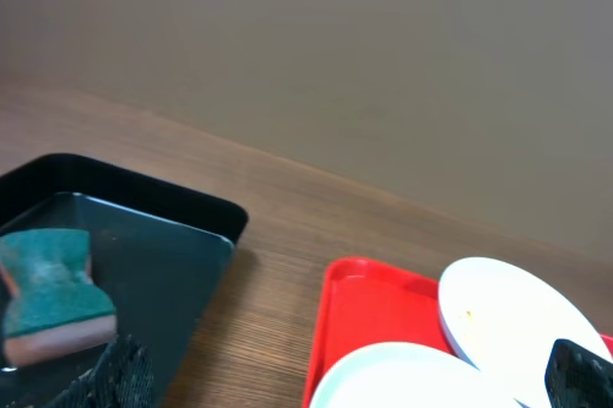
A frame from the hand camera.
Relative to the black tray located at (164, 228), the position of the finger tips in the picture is lower.
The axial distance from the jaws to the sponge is 0.11 metres.
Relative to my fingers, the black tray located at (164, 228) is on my left.
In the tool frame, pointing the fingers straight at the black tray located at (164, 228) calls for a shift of 0.17 metres left and 0.10 metres down.
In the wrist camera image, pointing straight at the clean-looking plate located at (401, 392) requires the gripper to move down.
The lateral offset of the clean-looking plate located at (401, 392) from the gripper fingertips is 0.04 metres right.
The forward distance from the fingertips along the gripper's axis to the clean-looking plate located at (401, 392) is 0.14 metres.
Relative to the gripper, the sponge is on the left.
